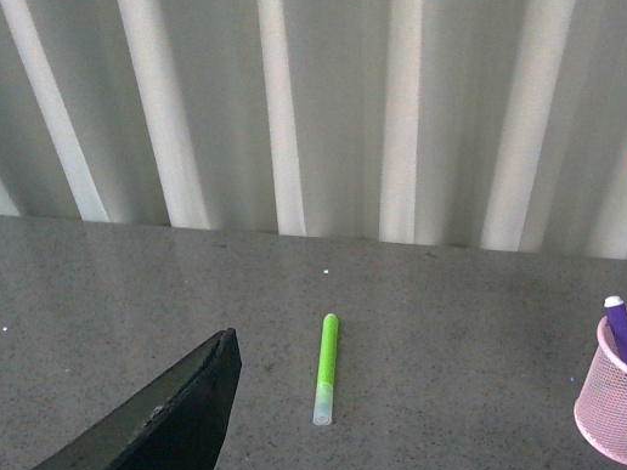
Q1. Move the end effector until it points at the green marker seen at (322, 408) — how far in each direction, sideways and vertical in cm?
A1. 6.4 centimetres left, 26.1 centimetres down

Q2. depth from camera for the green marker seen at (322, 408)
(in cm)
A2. 42.0 centimetres

